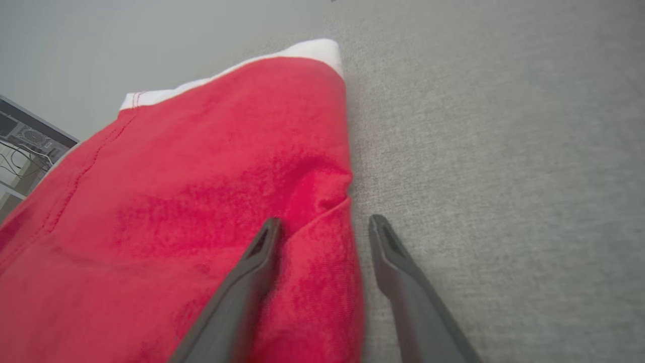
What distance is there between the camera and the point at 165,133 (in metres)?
0.123

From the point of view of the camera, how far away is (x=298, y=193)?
0.343ft

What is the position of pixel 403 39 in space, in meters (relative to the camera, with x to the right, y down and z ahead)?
(0.049, -0.097, 0.147)

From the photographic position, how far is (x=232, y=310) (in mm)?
66

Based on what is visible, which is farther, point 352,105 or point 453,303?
point 352,105

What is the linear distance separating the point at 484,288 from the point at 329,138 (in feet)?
0.250

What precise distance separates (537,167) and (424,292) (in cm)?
6.0

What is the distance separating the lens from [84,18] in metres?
0.498

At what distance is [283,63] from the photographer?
0.378 ft

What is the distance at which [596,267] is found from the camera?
0.066 metres

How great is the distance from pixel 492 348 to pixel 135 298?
12.1 cm

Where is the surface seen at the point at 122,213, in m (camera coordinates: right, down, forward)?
(-0.088, 0.005, 0.108)

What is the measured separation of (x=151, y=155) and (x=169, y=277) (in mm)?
61

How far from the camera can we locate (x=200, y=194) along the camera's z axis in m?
0.105

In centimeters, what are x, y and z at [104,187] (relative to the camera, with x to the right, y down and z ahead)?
(-10.5, -0.7, 11.7)

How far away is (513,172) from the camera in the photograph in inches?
3.37

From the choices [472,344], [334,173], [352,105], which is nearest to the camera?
[472,344]

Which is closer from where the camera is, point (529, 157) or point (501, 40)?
point (529, 157)

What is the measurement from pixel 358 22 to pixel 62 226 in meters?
0.219

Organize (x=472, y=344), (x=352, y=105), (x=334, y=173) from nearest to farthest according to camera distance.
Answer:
1. (x=472, y=344)
2. (x=334, y=173)
3. (x=352, y=105)

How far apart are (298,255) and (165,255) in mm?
61

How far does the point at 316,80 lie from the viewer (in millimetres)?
111

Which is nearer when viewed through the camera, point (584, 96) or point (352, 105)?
point (584, 96)
